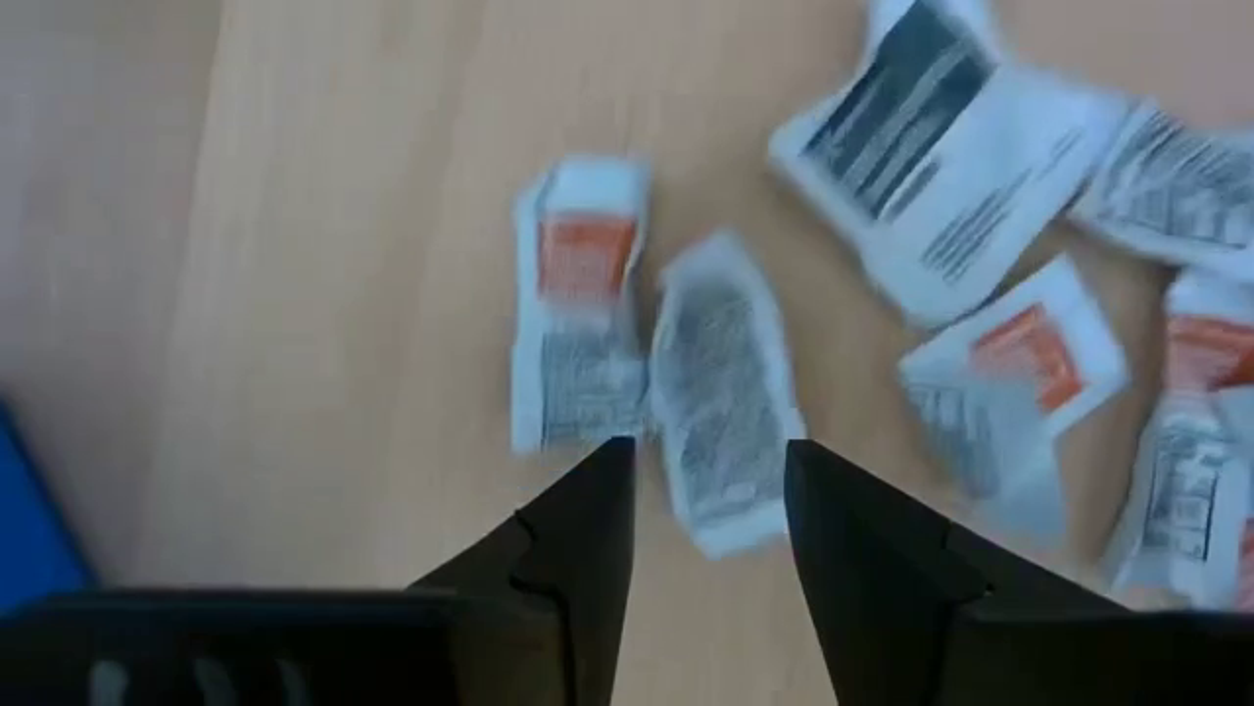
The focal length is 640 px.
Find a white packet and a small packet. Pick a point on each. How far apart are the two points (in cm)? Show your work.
White packet: pixel (720, 369), depth ≈ 11.9 cm
Small packet: pixel (937, 159), depth ≈ 11.8 cm
Gap across the image ≈ 5.6 cm
Depth gap = 11.9 - 11.8 = 0.1 cm
Straight-line distance = √(gap across the image² + depth gap²) = √(5.6² + 0.1²) = 5.6 cm
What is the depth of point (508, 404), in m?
0.125
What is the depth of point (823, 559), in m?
0.085
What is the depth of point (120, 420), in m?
0.126
